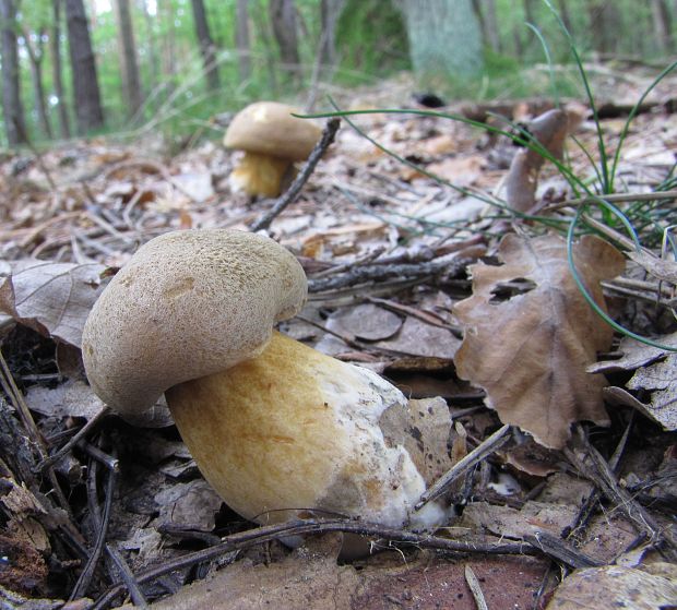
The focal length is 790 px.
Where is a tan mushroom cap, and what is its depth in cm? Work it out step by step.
Position in the image: (187, 312)
Edge pixels: (86, 371), (289, 253)
Size in the image = sqrt((289 - 86)^2 + (371 - 253)^2) = 235 px
Actual size ≈ 5.8 cm
Distance from the camera = focal length * actual size / size in the image = 790 * 5.8 / 235 = 19.5 cm
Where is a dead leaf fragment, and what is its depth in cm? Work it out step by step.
Position in the image: (537, 335)
Edge pixels: (533, 435), (544, 237)
Size in the image = sqrt((544 - 533)^2 + (435 - 237)^2) = 198 px
Actual size ≈ 6.3 cm
Distance from the camera = focal length * actual size / size in the image = 790 * 6.3 / 198 = 25.1 cm
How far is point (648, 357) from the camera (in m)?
0.23
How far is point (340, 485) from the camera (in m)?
0.20
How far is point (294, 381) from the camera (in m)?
0.22
